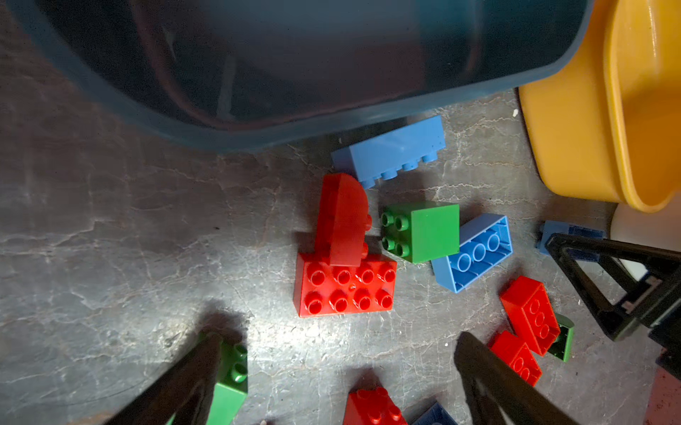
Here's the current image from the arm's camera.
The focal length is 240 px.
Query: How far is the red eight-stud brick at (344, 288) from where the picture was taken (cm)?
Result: 15 centimeters
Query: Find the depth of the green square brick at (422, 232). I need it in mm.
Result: 150 millimeters
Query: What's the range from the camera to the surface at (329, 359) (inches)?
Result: 7 inches
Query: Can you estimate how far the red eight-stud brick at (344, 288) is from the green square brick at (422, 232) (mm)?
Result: 59 millimeters
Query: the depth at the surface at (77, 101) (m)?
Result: 0.11 meters
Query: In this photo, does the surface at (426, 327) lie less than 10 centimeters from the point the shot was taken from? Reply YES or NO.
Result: NO
